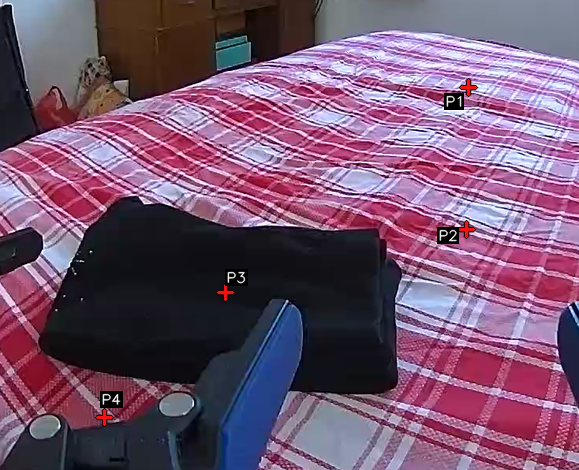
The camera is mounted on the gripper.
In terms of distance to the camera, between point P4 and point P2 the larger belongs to point P2.
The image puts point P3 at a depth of 38.7 cm.
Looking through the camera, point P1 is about 91.0 cm away.
